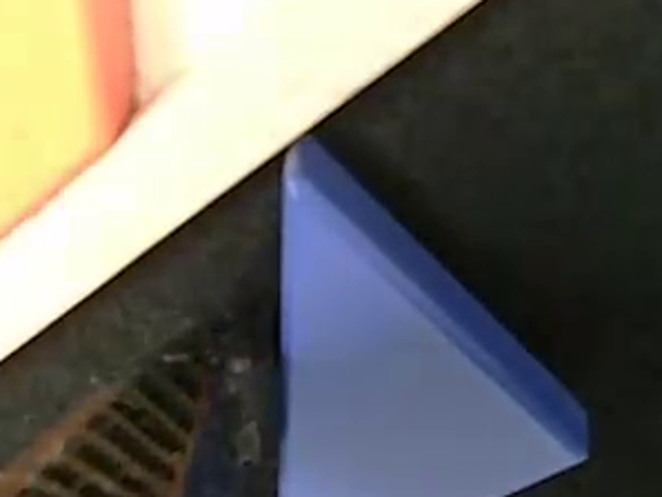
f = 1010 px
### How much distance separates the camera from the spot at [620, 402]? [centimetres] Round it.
Roughly 11 cm.

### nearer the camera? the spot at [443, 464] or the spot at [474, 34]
The nearer one is the spot at [474, 34].

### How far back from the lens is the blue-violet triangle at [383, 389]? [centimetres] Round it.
About 11 cm.

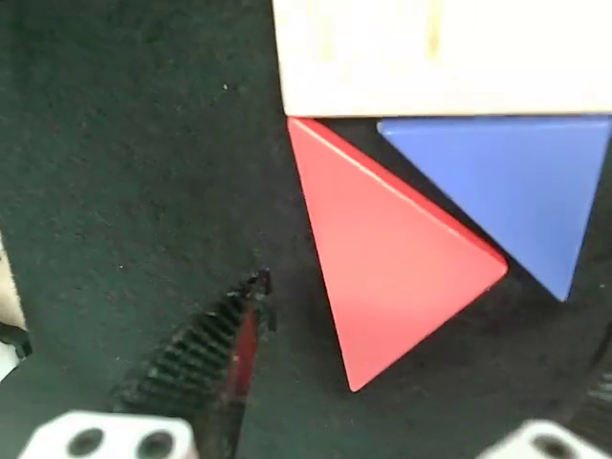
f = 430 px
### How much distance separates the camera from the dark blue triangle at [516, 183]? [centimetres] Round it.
Roughly 11 cm.

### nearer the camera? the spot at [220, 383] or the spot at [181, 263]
The nearer one is the spot at [220, 383].

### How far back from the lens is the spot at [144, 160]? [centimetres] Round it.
About 13 cm.

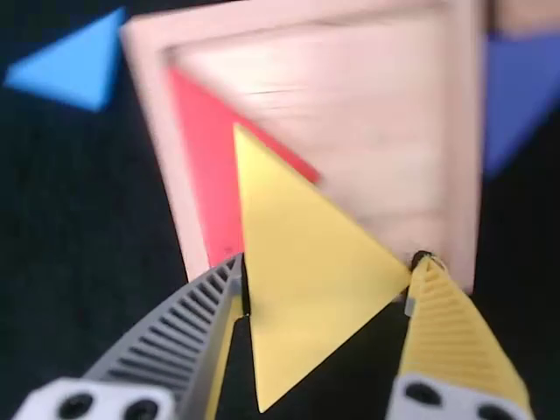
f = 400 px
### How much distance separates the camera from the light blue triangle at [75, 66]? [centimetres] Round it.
Roughly 14 cm.

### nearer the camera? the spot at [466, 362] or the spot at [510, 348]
The nearer one is the spot at [466, 362].

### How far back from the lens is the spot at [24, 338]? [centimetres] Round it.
About 18 cm.

